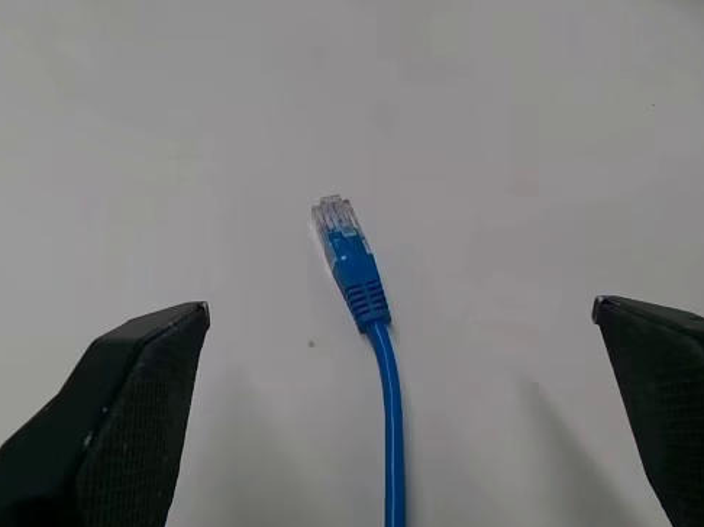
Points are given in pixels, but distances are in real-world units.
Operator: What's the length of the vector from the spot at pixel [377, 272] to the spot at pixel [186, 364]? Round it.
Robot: 7 cm.
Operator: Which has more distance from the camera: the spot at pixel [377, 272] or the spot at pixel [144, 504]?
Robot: The spot at pixel [377, 272].
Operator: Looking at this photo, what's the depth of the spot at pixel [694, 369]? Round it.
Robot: 7 cm.
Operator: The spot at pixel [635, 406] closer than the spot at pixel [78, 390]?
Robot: No.
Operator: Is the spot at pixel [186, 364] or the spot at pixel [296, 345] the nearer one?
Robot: The spot at pixel [186, 364].
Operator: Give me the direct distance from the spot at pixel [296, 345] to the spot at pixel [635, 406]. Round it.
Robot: 8 cm.
